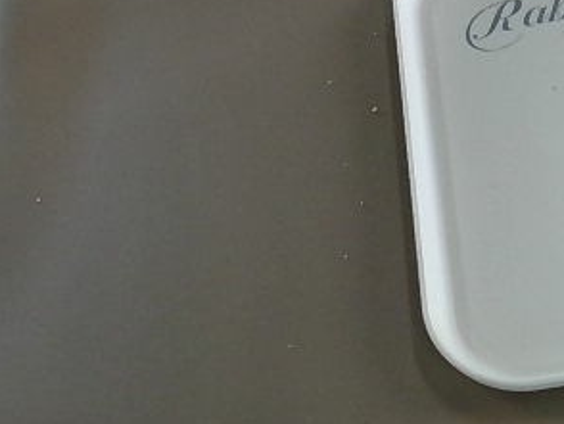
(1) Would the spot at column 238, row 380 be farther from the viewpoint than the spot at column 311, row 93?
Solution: No.
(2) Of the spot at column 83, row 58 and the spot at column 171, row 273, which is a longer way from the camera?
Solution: The spot at column 83, row 58.
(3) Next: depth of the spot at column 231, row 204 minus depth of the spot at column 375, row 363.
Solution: 0.059 metres.
